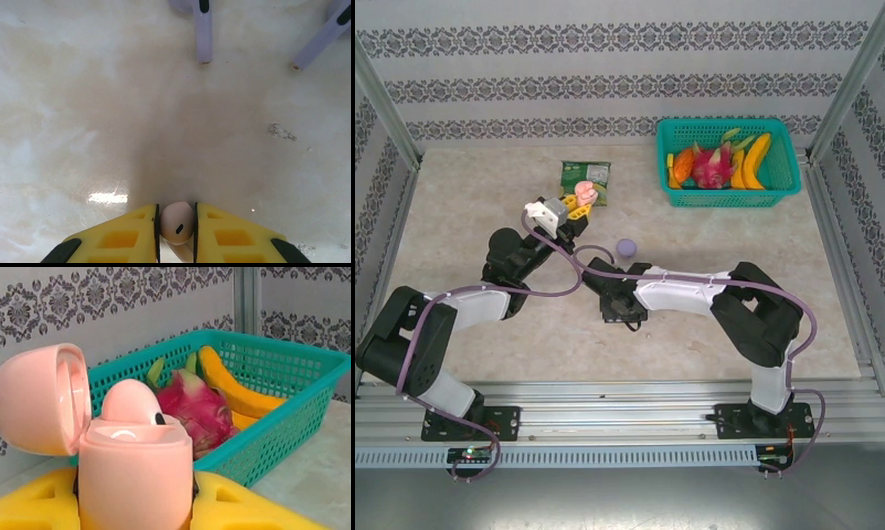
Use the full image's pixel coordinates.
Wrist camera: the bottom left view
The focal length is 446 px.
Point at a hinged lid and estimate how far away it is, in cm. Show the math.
Position in the image: (39, 399)
Opposite edges: (40, 347), (40, 453)
Span in the image = 453 - 347 = 106 px
Actual span ≈ 2.0 cm
Depth = focal length · actual span / span in the image = 446 · 2.0 / 106 = 8.4 cm
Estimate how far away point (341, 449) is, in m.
0.555
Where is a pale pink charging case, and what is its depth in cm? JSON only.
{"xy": [134, 514], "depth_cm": 7.0}
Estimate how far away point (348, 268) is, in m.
0.702
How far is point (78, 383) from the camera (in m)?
0.099
